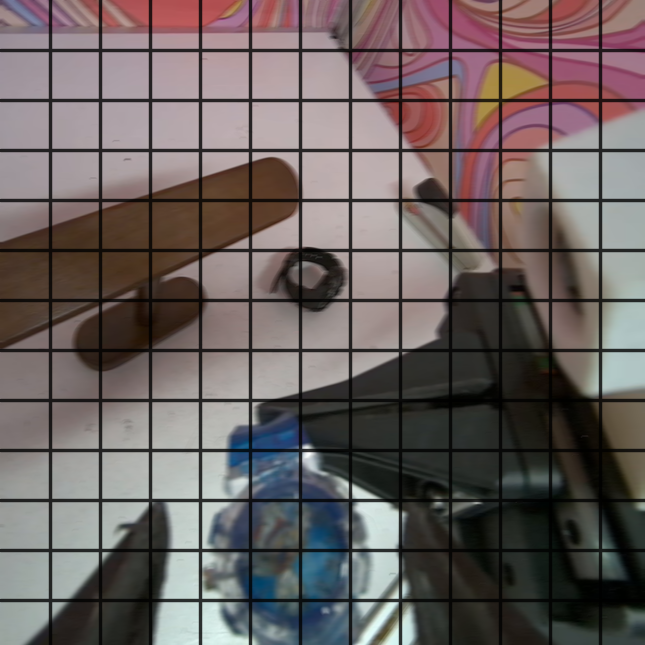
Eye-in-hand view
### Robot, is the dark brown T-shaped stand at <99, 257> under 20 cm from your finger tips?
yes

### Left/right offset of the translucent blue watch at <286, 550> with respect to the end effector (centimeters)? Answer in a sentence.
It comes to 0.1 cm to the right.

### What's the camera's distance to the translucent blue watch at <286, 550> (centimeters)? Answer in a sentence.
The depth is 9.1 cm.

